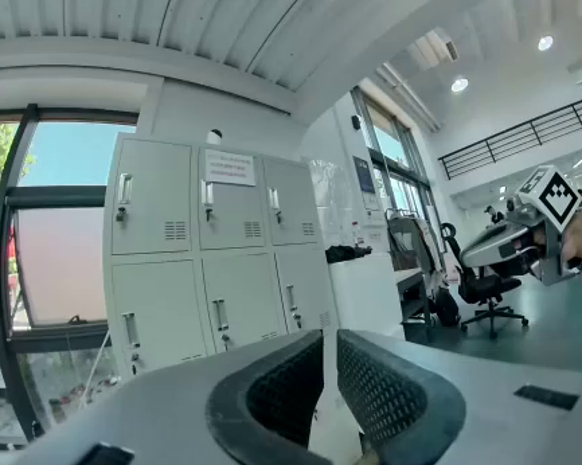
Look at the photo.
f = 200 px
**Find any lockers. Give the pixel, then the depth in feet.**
(214, 254), 2.5 ft

